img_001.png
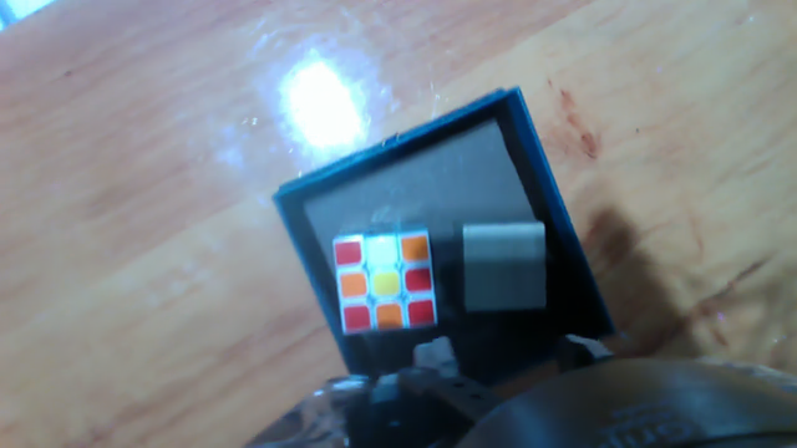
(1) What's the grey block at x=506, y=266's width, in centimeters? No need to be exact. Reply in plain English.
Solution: The span of the grey block at x=506, y=266 from edge to edge is 5 cm.
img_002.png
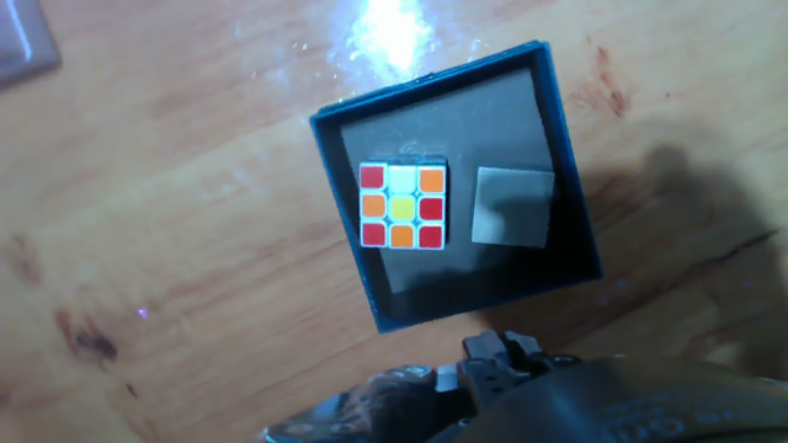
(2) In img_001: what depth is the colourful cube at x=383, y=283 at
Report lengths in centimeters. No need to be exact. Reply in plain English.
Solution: The photo places the colourful cube at x=383, y=283 at a depth of 32 cm.
